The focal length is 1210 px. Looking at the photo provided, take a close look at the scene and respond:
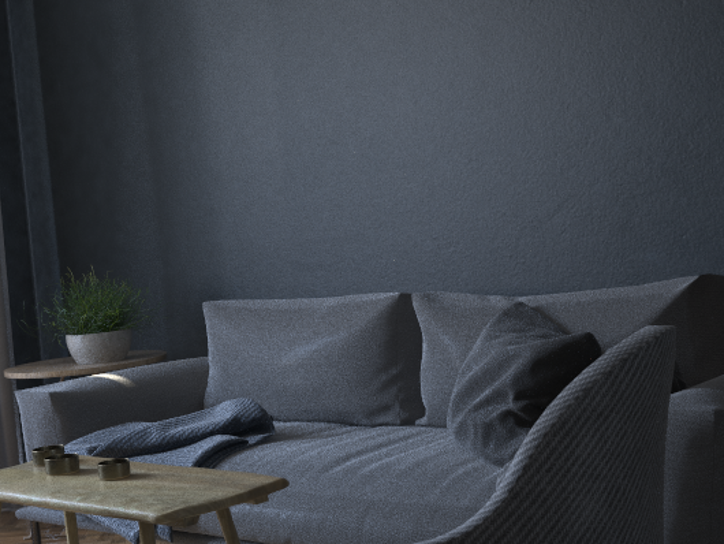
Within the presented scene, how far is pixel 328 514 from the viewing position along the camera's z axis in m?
2.88

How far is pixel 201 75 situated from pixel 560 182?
1538 millimetres

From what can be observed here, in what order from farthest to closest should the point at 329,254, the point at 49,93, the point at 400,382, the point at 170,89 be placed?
1. the point at 49,93
2. the point at 170,89
3. the point at 329,254
4. the point at 400,382

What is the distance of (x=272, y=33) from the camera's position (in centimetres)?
415

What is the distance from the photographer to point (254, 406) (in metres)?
3.43

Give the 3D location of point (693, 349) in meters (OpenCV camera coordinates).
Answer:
(0.78, 0.18, 2.97)

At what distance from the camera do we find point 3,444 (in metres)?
4.83

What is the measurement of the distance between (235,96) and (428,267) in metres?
1.02

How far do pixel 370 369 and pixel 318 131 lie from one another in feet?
3.05

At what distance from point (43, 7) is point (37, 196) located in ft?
2.64

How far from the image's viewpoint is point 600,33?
132 inches

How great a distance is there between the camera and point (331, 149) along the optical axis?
403 centimetres

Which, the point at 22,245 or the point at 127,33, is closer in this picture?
the point at 127,33

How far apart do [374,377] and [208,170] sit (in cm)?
127

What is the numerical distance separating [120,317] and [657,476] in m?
2.79

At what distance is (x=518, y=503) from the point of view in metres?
1.56

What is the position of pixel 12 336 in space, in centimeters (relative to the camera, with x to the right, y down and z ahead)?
(-149, 28, 510)

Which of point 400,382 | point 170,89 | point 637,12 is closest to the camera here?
point 637,12

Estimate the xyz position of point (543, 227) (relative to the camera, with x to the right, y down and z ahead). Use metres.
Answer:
(0.52, -0.13, 3.54)

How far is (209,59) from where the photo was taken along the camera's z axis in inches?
172

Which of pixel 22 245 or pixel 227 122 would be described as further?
pixel 22 245

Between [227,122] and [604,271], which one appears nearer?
[604,271]

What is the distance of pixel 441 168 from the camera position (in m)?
3.75
